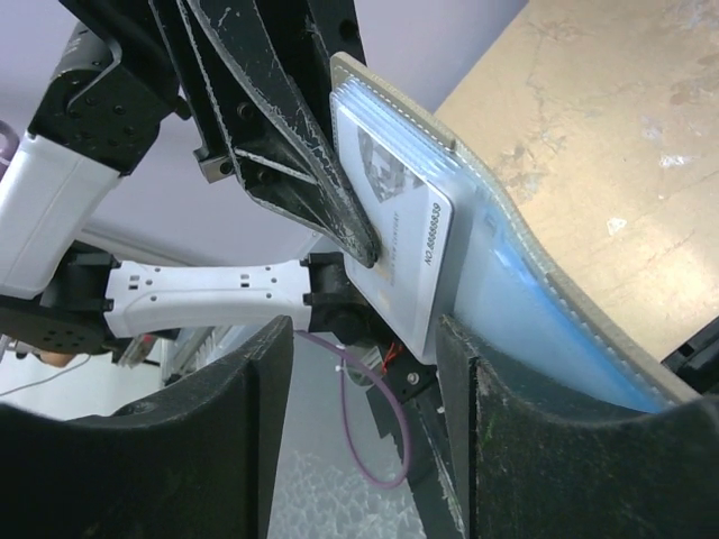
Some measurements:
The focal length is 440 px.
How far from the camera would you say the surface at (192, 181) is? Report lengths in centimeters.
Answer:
66.3 centimeters.
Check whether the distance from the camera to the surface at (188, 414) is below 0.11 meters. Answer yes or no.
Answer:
Yes.
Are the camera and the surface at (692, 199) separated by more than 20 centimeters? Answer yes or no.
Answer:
Yes.
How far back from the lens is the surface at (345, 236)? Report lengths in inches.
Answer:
6.2 inches.
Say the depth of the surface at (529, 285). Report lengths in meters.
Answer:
0.100 meters.
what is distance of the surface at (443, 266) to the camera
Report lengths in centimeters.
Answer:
12.6 centimeters.
